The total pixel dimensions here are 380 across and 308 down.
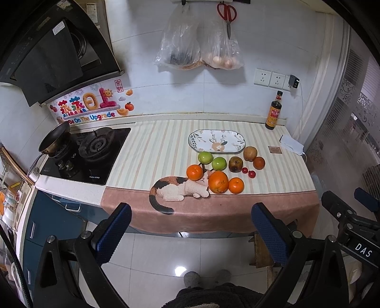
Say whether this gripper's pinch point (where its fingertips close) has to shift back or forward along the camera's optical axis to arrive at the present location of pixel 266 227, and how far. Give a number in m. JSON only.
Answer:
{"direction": "back", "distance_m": 0.047}

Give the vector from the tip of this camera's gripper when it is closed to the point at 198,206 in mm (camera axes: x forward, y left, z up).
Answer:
(379, -26, -130)

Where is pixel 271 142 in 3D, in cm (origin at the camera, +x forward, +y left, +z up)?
(70.8, -44.5, 10.2)

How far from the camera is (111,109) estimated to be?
79.9 centimetres

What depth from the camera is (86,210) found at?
603mm

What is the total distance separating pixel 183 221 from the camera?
0.525 metres

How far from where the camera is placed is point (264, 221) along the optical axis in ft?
0.287

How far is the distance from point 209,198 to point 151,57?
69.1cm

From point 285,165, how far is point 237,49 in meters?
0.571

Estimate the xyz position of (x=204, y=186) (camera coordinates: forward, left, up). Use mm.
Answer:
(563, -50, -100)

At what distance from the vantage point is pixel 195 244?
107.3 cm

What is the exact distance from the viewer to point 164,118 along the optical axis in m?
0.844

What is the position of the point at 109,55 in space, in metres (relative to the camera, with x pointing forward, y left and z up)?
(0.440, 0.362, 0.466)

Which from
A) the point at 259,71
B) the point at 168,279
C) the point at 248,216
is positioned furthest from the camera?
the point at 168,279

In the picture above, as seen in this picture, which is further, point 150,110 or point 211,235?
point 211,235

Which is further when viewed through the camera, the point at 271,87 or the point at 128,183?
the point at 271,87

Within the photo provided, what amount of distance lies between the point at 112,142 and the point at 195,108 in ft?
1.695

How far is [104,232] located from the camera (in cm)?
7.3

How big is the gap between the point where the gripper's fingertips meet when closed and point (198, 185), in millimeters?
440

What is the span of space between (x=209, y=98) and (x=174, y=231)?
69.5cm

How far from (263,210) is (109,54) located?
73.4 centimetres

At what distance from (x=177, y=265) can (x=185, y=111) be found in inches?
45.29

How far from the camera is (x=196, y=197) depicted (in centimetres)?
53.3

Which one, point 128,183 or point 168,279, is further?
point 168,279

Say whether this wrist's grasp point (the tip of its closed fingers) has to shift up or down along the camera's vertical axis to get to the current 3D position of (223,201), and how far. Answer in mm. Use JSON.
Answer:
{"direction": "down", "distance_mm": 115}

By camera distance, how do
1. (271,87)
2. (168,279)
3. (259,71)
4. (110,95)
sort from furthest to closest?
(168,279), (110,95), (271,87), (259,71)

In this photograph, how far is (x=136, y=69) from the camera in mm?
603
